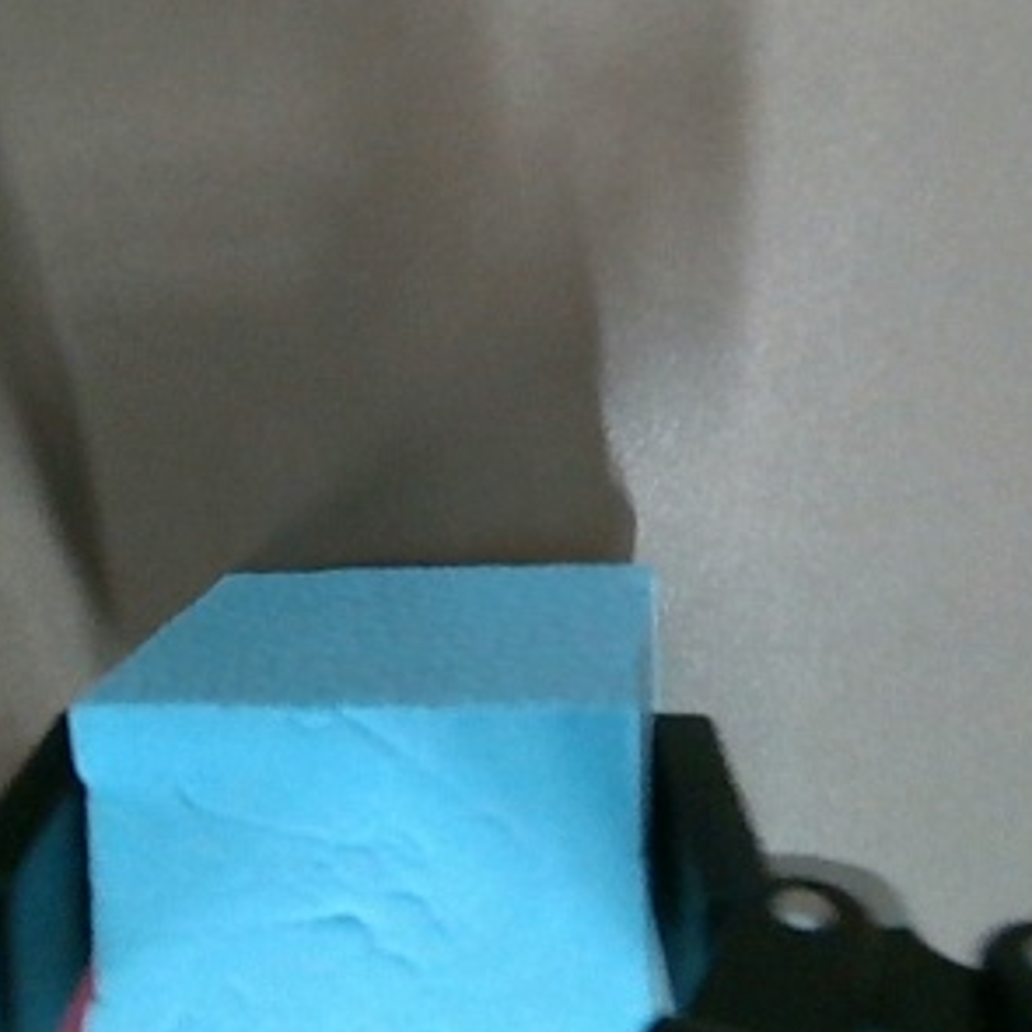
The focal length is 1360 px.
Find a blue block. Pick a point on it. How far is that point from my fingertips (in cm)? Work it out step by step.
Where the fingertips would meet: at (384, 835), depth ≈ 16.4 cm
Blue block: at (369, 778), depth ≈ 13.7 cm
Forward = object depth − fingertip depth = 13.7 − 16.4 = -2.7 cm
Right of the fingertips ≈ 0.0 cm
Down from the fingertips ≈ -1.6 cm
Straight-line distance = √(forward² + right² + down²) = √((-2.7)² + 0.0² + (-1.6)²) = 3.1 cm
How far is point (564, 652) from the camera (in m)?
0.15
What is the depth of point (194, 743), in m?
0.14
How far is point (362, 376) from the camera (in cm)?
17.5
